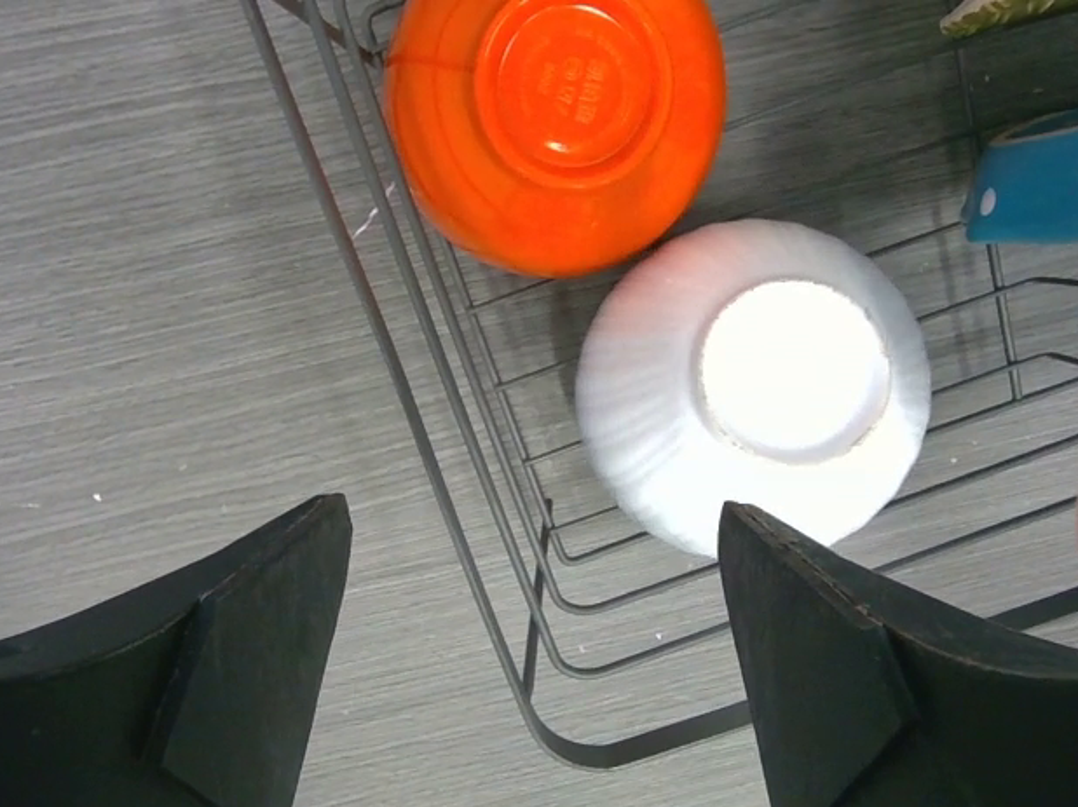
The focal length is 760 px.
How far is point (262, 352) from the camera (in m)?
0.288
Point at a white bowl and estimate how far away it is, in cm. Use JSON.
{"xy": [752, 384], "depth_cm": 20.3}
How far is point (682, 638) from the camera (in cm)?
33.2
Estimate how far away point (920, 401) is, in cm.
22.3
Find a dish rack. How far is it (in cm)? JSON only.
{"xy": [597, 605], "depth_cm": 32.6}
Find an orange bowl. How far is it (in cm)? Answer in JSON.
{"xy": [552, 94], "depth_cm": 19.7}
